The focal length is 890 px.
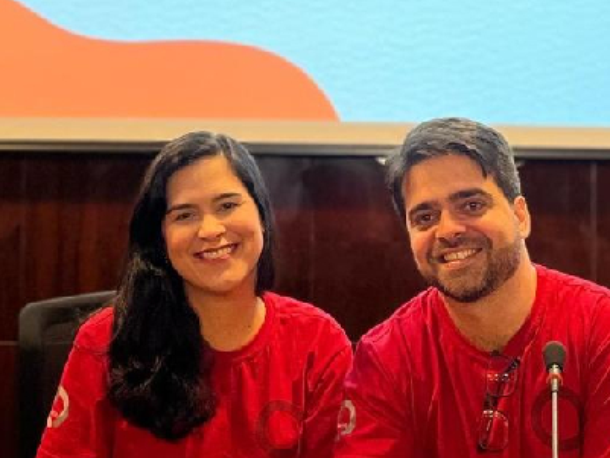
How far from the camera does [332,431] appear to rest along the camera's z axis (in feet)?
5.72

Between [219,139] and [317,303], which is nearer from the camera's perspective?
[219,139]

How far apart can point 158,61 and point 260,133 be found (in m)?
0.35

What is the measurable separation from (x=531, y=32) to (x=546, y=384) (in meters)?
1.25

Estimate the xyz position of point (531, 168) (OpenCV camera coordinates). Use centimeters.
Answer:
(63, -17, 264)

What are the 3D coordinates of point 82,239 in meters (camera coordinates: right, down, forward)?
(-0.63, 0.03, 2.49)

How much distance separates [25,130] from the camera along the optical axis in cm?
241

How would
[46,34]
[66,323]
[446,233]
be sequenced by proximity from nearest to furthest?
1. [446,233]
2. [66,323]
3. [46,34]

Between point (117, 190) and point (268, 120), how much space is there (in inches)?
18.4

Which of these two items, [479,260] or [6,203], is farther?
[6,203]

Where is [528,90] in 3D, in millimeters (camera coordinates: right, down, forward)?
(607, -379, 2582)

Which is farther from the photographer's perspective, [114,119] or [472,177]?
[114,119]

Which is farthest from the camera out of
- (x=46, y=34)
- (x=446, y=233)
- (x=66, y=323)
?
(x=46, y=34)

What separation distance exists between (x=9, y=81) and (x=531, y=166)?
1.48 metres

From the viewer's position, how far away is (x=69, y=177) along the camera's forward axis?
2.48 metres

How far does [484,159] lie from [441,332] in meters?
0.33

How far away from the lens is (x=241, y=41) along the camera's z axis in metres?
2.50

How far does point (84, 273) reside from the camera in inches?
98.2

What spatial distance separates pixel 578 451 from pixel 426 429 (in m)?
0.27

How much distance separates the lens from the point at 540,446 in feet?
5.42

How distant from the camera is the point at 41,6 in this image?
7.95 ft

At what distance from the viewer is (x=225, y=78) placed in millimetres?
2495

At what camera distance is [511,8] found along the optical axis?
8.47 feet
